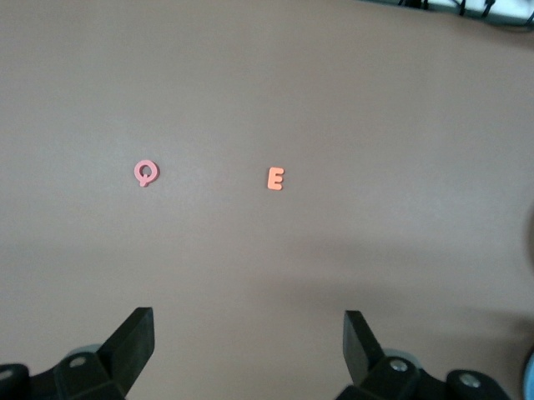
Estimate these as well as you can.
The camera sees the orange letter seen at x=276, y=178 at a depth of 47.8 cm.
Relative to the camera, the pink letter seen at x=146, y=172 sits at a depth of 47.3 cm.
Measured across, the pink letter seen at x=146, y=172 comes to 3.5 cm.
